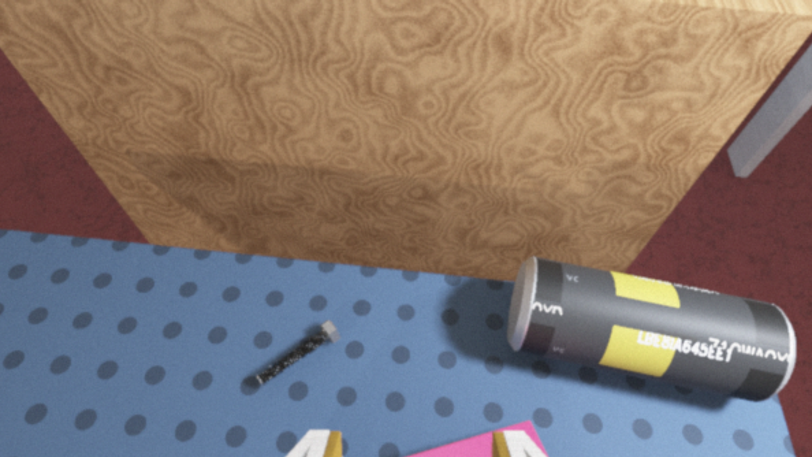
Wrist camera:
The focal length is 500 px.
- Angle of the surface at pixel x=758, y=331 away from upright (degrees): 83 degrees
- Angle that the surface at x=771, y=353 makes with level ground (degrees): 28 degrees
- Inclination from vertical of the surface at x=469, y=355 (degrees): 90 degrees
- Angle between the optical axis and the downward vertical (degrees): 35 degrees
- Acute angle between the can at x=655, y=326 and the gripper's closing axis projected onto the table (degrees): 12 degrees
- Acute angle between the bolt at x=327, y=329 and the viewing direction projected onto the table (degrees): 50 degrees
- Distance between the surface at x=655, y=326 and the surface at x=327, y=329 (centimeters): 17cm
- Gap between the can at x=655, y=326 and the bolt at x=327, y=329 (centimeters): 9cm
